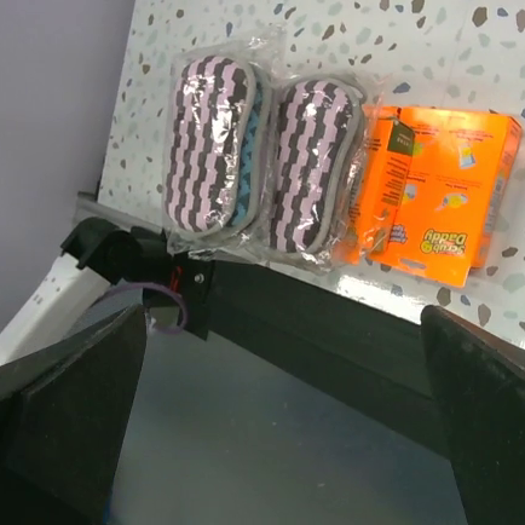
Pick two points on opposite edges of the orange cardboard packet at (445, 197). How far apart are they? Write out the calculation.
Actual size ≈ 15.2 cm
Endpoints: (430, 278), (463, 111)
Size in the image = sqrt((463 - 430)^2 + (278 - 111)^2) = 170 px
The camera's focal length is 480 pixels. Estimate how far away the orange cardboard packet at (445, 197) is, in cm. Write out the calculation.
Depth = focal length * actual size / size in the image = 480 * 15.2 / 170 = 42.9 cm
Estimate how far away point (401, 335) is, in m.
0.492
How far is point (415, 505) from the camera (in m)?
0.470
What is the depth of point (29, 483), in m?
0.081
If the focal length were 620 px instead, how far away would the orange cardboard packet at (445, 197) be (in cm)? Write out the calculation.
Depth = focal length * actual size / size in the image = 620 * 15.2 / 170 = 55.4 cm
